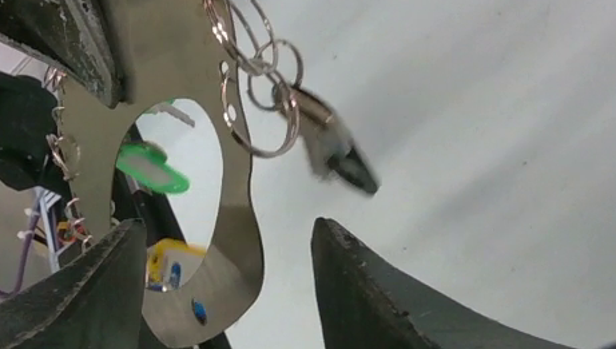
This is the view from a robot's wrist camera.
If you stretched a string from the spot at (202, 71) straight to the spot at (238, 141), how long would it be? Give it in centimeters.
Around 2.1 cm
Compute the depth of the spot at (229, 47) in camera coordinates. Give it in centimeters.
Around 12.5 cm
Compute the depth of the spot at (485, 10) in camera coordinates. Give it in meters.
Around 0.427 m
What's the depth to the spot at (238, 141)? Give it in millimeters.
Around 128 mm
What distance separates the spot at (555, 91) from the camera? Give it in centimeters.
Around 38.0 cm
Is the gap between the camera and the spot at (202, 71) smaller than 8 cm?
No
